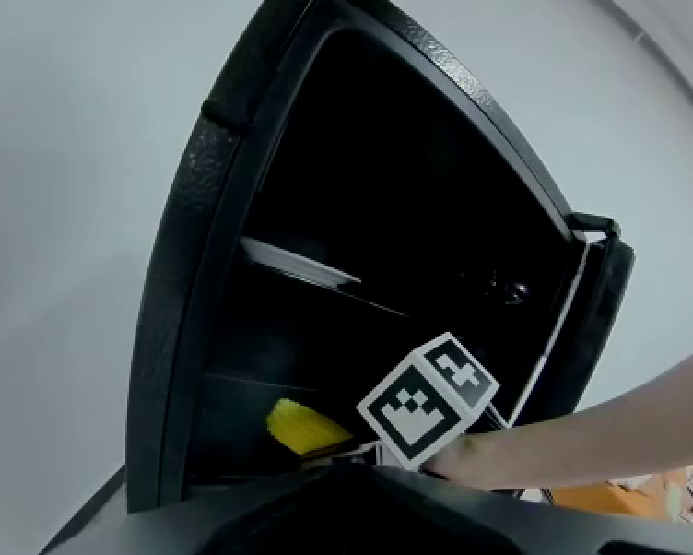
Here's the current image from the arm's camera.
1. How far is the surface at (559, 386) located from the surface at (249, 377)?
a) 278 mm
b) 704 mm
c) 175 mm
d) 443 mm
d) 443 mm
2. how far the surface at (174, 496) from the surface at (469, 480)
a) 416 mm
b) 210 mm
b) 210 mm
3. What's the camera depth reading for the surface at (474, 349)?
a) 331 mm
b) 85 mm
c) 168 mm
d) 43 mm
a) 331 mm
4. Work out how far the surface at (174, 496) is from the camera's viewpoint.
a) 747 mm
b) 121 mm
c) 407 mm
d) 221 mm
b) 121 mm
